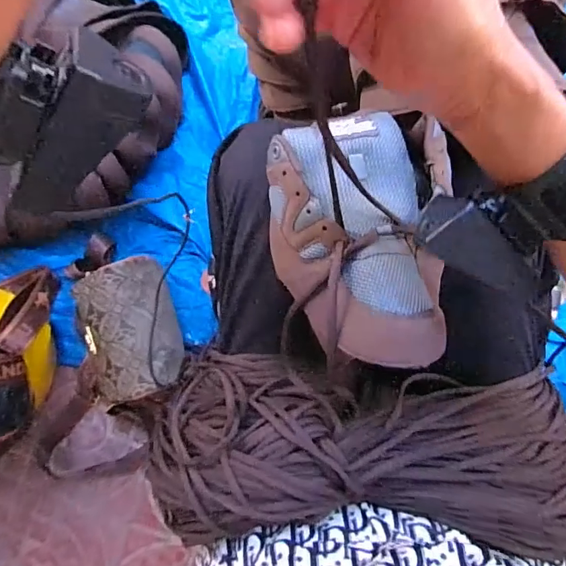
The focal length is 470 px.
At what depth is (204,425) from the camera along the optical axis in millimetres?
403

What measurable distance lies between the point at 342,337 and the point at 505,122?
0.154 meters

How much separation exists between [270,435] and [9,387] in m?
0.464

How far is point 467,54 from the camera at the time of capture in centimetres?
17.7

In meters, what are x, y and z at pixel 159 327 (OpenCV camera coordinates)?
(-0.185, 0.067, 0.733)

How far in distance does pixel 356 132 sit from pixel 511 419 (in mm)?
267

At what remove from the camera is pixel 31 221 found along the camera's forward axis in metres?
0.785

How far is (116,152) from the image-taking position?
2.450 ft

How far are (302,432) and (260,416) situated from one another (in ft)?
0.124

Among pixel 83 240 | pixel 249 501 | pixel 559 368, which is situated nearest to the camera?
pixel 249 501

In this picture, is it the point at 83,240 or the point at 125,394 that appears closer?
the point at 125,394

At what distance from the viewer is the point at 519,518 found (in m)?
0.360

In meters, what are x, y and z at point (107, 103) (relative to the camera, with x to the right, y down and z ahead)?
(-0.260, -0.269, 0.725)

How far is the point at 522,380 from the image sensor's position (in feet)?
1.303

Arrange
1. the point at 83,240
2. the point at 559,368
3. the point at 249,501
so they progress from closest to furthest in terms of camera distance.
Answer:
the point at 249,501, the point at 559,368, the point at 83,240

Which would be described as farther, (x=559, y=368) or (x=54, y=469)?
(x=54, y=469)

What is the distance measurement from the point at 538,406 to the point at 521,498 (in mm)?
78

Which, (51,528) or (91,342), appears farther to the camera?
(51,528)

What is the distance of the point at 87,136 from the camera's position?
2.405 feet

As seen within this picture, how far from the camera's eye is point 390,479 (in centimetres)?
35.1

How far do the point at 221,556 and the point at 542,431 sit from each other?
0.289m

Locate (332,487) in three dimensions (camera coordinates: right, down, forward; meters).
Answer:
(0.038, 0.152, 0.349)

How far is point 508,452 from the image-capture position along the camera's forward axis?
371 mm
